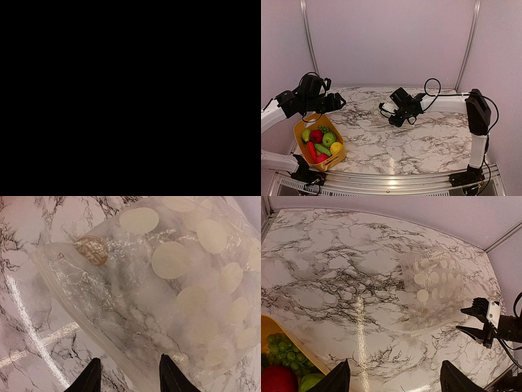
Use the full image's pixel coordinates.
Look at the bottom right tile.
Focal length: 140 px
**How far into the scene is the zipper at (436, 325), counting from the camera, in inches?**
15.3 inches

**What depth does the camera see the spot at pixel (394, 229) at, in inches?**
18.9 inches

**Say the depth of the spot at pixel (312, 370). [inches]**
8.5 inches

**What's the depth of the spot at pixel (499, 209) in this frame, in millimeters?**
451 millimeters

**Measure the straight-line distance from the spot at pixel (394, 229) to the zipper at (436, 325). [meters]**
0.365 meters

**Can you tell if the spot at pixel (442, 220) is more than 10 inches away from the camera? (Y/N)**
Y

